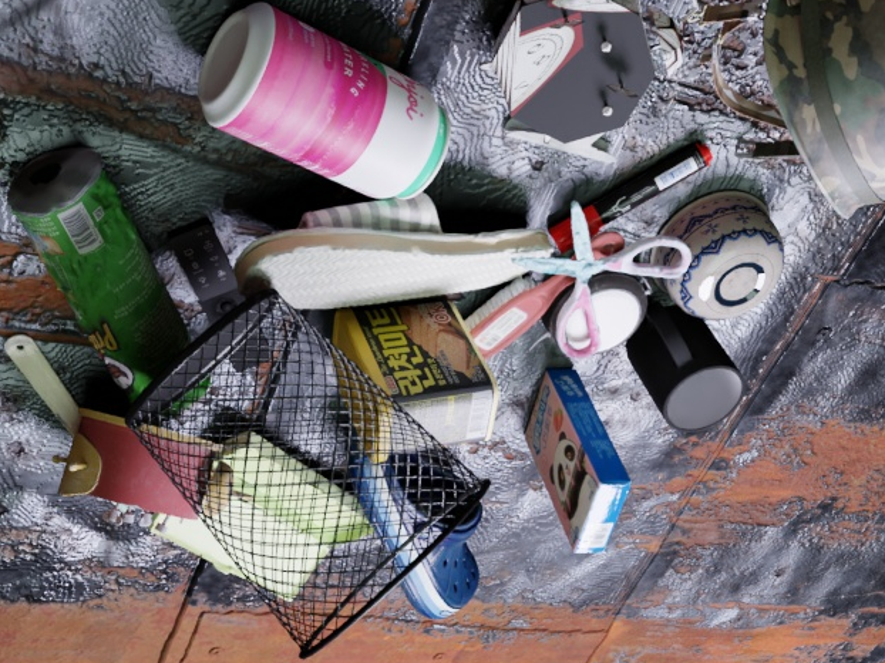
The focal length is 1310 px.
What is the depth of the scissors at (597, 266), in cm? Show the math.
Edge pixels: (563, 352), (677, 238)
Real span across the view: about 13.1 cm
Span in the image = sqrt((677 - 563)^2 + (352 - 238)^2) = 161 px
Distance = focal length * real span / span in the image = 1310 * 13.1 / 161 = 106.6 cm
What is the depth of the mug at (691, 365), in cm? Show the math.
Edge pixels: (650, 300), (723, 418)
Real span across the view: about 12.4 cm
Span in the image = sqrt((723 - 650)^2 + (418 - 300)^2) = 139 px
Distance = focal length * real span / span in the image = 1310 * 12.4 / 139 = 116.9 cm
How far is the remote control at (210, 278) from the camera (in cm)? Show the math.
Edge pixels: (183, 224), (229, 314)
Real span across the view: about 8.0 cm
Span in the image = sqrt((229 - 183)^2 + (314 - 224)^2) = 101 px
Distance = focal length * real span / span in the image = 1310 * 8.0 / 101 = 103.8 cm
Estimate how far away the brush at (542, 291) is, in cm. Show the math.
Edge pixels: (475, 345), (616, 232)
Real span across the view: about 15.2 cm
Span in the image = sqrt((616 - 475)^2 + (345 - 232)^2) = 181 px
Distance = focal length * real span / span in the image = 1310 * 15.2 / 181 = 110.0 cm
